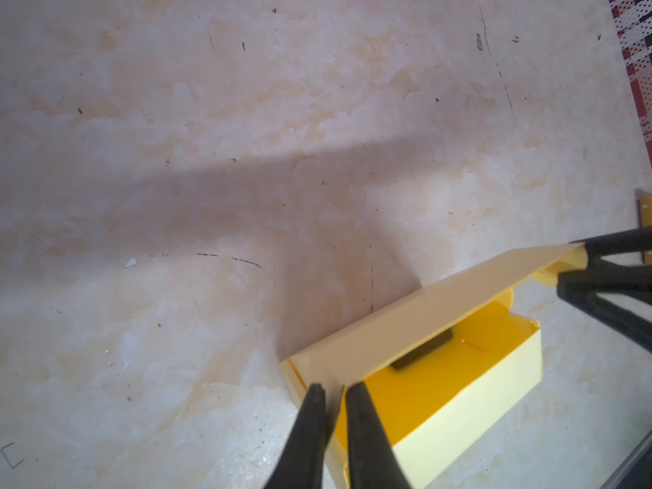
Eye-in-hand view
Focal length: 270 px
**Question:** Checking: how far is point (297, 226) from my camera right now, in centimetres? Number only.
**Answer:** 23.7

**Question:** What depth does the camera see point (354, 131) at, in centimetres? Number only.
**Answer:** 26.6

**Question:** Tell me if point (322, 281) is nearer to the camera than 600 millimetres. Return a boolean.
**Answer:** True

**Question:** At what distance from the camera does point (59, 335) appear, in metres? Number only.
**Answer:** 0.179

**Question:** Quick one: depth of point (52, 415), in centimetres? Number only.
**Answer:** 17.4

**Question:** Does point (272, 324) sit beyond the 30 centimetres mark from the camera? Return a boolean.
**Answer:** False

